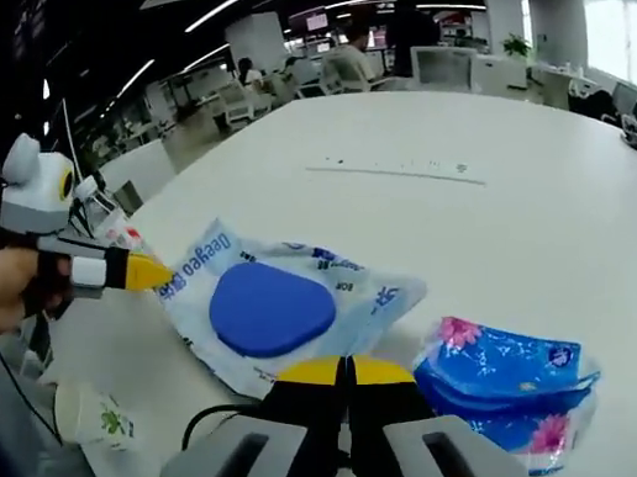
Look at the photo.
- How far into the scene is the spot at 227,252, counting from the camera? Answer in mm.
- It's 242 millimetres away.
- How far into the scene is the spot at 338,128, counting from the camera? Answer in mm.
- It's 575 millimetres away.
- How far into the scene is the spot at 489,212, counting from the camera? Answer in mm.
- It's 258 millimetres away.
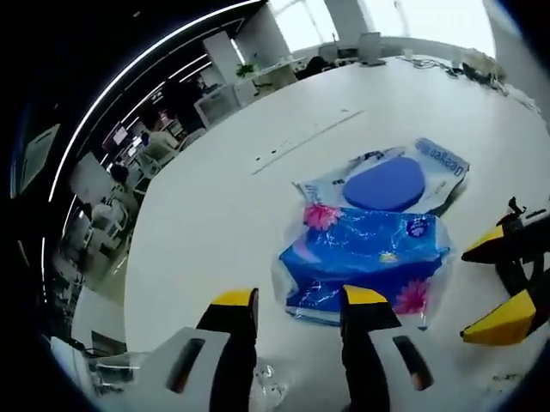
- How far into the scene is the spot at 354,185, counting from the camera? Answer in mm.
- It's 211 millimetres away.
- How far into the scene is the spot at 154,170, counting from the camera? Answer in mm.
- It's 1938 millimetres away.
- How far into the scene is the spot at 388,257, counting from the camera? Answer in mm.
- It's 127 millimetres away.
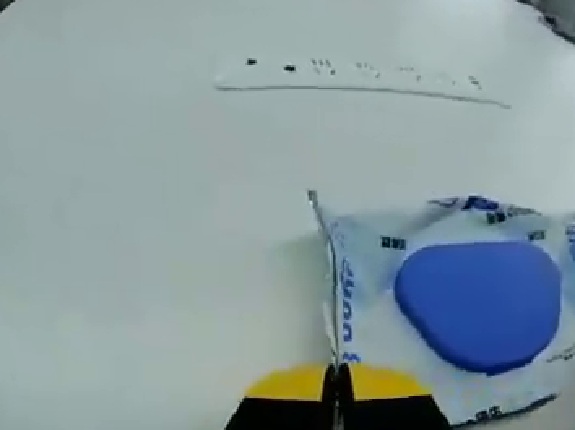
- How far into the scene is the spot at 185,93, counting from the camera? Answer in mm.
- It's 245 millimetres away.
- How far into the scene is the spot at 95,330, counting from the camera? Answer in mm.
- It's 142 millimetres away.
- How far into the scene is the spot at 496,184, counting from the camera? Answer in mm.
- It's 223 millimetres away.
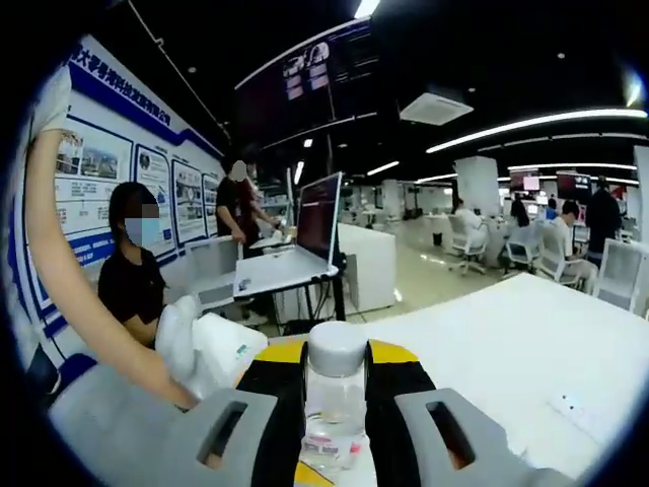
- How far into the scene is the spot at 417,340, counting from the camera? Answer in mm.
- It's 438 millimetres away.
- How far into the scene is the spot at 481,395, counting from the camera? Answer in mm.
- It's 230 millimetres away.
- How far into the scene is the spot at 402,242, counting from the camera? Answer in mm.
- It's 5047 millimetres away.
